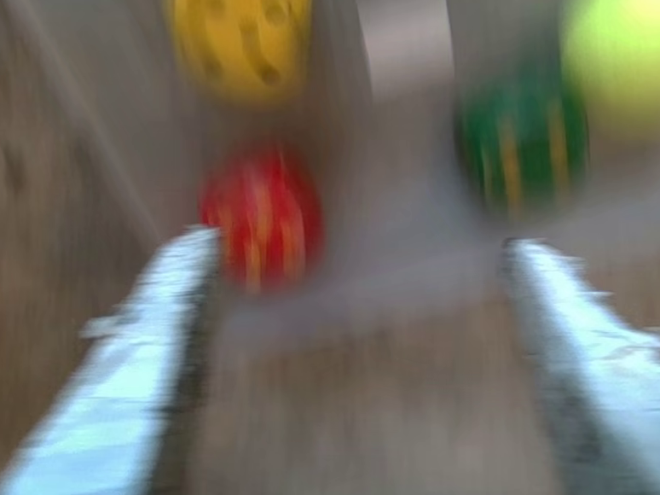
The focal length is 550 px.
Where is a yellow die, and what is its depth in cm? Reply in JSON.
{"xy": [240, 32], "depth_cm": 21.2}
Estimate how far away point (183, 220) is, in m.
0.31
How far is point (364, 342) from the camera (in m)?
0.36
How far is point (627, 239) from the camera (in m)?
0.32
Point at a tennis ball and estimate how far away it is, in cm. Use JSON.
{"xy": [650, 49], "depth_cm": 21.2}
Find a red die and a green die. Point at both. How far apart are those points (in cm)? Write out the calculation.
Red die: pixel (263, 215), depth ≈ 25.1 cm
Green die: pixel (522, 146), depth ≈ 24.0 cm
Difference across the image ≈ 11.7 cm
Depth difference = 25.1 − 24.0 = 1.1 cm
Straight-line distance = √(difference across the image² + depth difference²) = √(11.7² + 1.1²) = 11.8 cm
